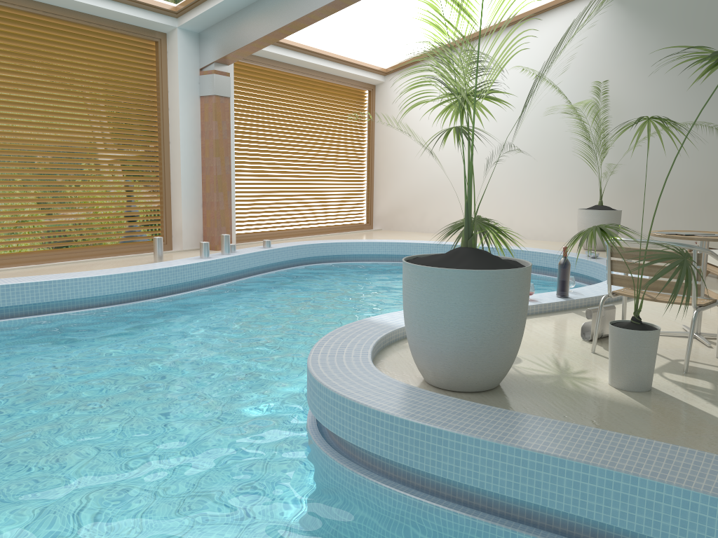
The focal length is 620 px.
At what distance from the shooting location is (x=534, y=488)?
229 cm

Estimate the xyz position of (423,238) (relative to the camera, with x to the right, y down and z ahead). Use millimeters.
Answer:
(1180, -561, 11434)

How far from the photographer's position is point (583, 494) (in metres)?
2.20

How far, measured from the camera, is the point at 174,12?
826cm

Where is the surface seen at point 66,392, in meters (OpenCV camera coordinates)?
(-1.78, 0.75, 3.78)

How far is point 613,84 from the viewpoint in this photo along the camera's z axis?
34.1 feet

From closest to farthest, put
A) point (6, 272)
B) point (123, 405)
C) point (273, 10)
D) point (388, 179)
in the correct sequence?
point (123, 405) < point (6, 272) < point (273, 10) < point (388, 179)

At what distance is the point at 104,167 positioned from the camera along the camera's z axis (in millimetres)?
8236

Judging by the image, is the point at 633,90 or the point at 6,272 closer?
the point at 6,272

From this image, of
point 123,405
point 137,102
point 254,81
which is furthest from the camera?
point 254,81

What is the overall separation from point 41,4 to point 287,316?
4700mm

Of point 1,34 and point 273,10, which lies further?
point 273,10

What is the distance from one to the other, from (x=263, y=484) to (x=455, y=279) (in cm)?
126

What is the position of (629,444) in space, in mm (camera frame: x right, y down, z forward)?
(1019, 662, 2345)

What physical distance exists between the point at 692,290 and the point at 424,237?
27.0 feet

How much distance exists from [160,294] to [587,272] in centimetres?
526

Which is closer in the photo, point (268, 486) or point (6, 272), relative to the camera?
point (268, 486)

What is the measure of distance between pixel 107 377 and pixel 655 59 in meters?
9.63

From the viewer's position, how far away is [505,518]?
2.44 m

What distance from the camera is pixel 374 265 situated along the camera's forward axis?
9.57 metres

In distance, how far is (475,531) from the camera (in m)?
2.35

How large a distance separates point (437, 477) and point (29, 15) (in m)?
7.36

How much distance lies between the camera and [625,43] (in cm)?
1021
